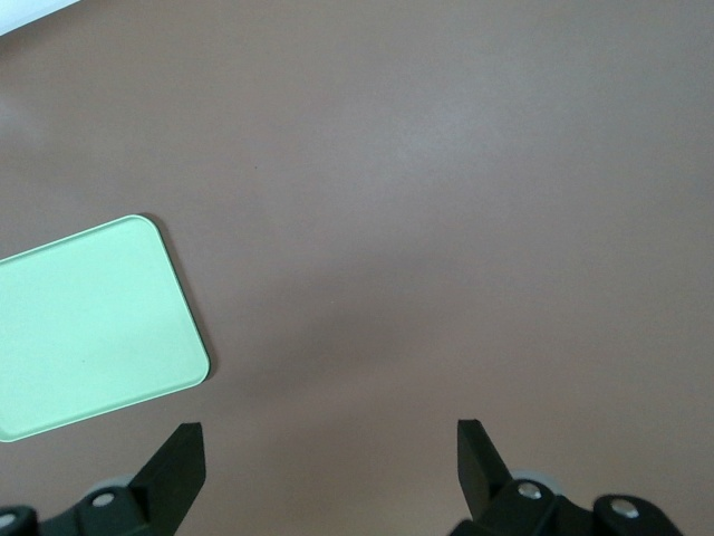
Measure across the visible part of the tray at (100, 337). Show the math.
Actual size ≈ 26.8 cm
Edge pixels: (56, 241), (107, 411)
Apparent size = √((107 − 56)² + (411 − 241)²) = 177 px
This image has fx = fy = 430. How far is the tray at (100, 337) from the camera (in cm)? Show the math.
Depth = focal length × actual size / apparent size = 430 × 26.8 / 177 = 65.1 cm
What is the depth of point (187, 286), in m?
0.628
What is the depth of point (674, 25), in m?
0.540
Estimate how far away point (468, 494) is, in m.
0.134
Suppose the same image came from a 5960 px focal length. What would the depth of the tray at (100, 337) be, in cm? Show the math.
Depth = focal length × actual size / apparent size = 5960 × 26.8 / 177 = 902.4 cm
